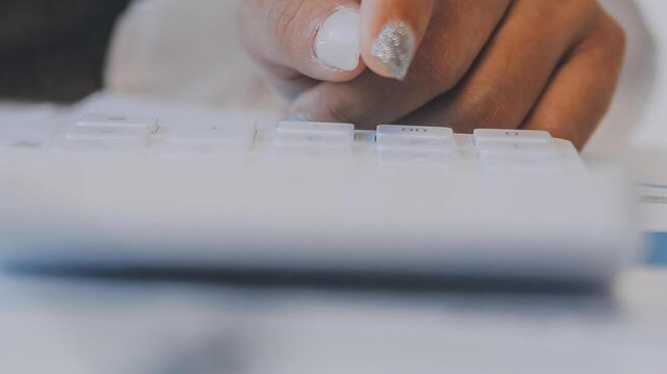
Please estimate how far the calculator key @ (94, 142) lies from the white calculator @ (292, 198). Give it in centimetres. 6.2 centimetres
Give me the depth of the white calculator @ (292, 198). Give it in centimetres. 29.1 centimetres
